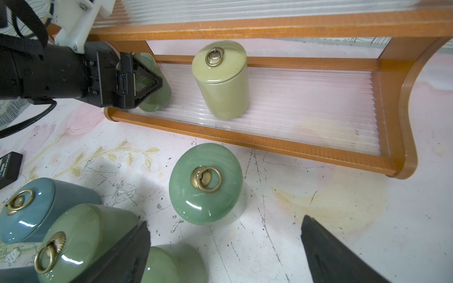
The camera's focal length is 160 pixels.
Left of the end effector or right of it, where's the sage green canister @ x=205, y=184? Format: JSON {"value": "left"}
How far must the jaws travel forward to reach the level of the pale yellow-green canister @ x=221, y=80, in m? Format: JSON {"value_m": 0.151}
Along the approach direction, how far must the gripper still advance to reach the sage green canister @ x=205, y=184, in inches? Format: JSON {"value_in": 2.2}
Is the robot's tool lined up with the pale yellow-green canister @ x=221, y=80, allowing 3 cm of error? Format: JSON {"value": false}
